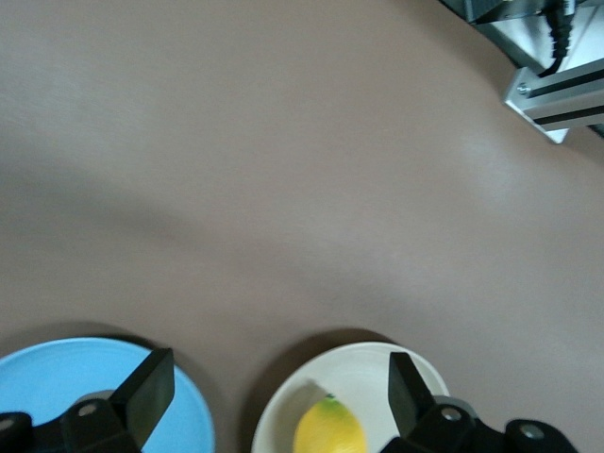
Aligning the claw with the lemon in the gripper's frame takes 0.029 m right and 0.116 m down.
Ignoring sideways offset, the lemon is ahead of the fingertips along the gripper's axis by 0.130 m.
